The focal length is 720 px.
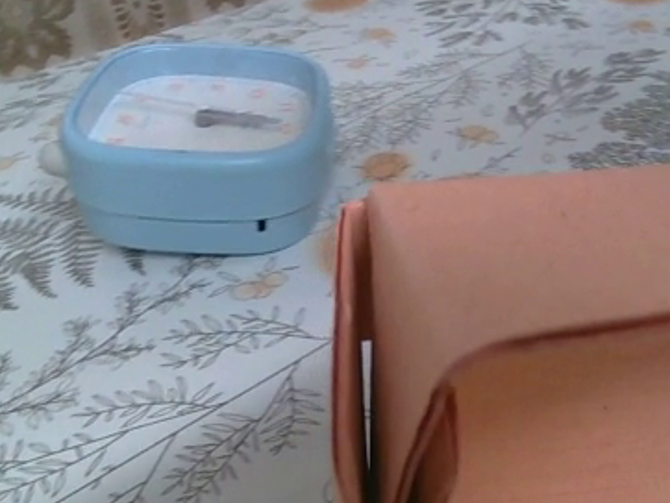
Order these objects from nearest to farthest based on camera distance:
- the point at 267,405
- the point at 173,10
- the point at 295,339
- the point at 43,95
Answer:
the point at 267,405 → the point at 295,339 → the point at 43,95 → the point at 173,10

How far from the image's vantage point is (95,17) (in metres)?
0.47

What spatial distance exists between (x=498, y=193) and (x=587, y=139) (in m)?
0.24

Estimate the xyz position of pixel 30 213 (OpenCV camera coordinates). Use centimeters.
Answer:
(-12.2, -1.5, 29.6)

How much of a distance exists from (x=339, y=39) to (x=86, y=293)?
229 millimetres

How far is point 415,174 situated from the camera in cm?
28.8

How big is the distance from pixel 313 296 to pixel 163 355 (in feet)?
0.17

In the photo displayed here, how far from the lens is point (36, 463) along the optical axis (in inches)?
7.53

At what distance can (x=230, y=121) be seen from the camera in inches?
10.57

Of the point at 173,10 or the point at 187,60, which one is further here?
the point at 173,10

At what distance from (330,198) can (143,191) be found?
7.5 cm

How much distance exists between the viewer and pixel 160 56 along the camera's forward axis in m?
0.30

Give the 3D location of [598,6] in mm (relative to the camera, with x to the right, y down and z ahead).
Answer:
(151, -140, 415)

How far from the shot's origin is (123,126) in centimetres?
26.6

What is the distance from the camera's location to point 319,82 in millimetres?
275

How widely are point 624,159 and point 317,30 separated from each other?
0.701 feet

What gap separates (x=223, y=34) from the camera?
44.1 cm

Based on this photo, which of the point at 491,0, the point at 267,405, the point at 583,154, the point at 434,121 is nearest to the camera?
the point at 267,405

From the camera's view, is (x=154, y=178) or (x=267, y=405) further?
(x=154, y=178)

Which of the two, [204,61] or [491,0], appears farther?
[491,0]

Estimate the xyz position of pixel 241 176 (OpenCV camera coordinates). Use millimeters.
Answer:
(-29, -23, 232)

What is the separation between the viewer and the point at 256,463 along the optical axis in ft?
0.60
